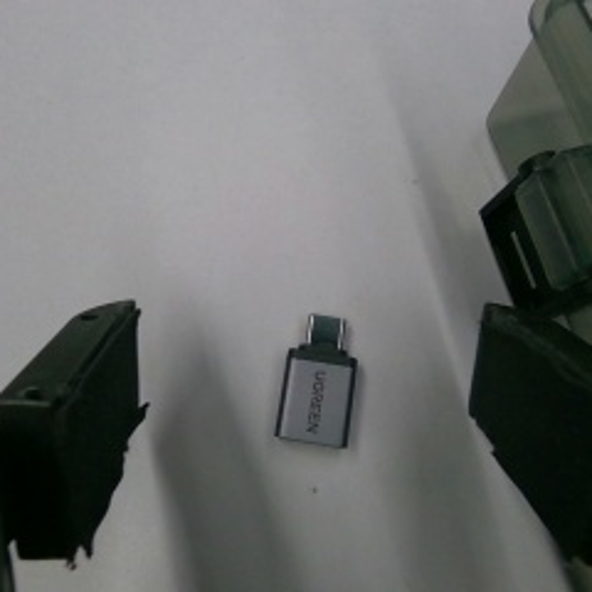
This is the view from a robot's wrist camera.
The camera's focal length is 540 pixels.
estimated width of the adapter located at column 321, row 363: 0.6 in.
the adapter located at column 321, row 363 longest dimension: 1.0 in.
